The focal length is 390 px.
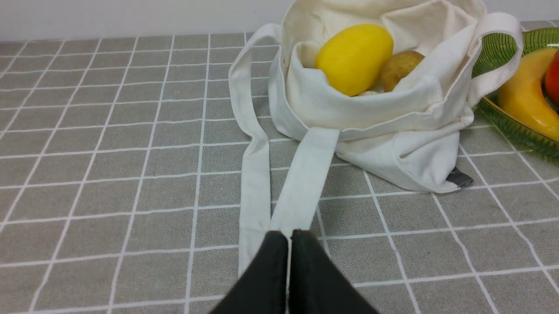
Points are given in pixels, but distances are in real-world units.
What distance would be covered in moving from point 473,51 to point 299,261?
1.011 ft

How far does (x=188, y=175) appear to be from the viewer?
33.2 cm

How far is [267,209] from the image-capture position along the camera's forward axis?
298 millimetres

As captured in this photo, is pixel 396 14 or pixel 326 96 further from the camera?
pixel 396 14

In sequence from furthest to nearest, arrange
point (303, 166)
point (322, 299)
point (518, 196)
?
point (518, 196)
point (303, 166)
point (322, 299)

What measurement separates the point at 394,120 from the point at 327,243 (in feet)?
0.358

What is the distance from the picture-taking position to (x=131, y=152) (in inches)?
13.92

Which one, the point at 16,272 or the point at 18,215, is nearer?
the point at 16,272

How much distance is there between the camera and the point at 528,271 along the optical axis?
0.864 ft

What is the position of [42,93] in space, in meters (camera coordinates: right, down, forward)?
(-0.257, -0.074, 0.425)

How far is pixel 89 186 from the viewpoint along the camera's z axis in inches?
12.68

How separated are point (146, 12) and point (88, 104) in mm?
170

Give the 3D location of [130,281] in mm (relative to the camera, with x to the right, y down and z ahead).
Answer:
(-98, 78, 258)

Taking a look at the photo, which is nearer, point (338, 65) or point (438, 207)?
point (438, 207)

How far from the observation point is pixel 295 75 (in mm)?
332

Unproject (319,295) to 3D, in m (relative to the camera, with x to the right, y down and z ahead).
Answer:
(0.008, 0.027, 0.080)

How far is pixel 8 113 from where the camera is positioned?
15.66 inches

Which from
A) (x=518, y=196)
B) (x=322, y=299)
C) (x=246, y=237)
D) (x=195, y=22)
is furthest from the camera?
(x=195, y=22)

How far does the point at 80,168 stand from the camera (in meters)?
0.338

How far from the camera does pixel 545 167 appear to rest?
33.8cm

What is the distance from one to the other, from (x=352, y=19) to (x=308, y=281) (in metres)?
0.396

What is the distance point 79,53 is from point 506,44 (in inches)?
19.57

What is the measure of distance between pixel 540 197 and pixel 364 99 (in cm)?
16.1
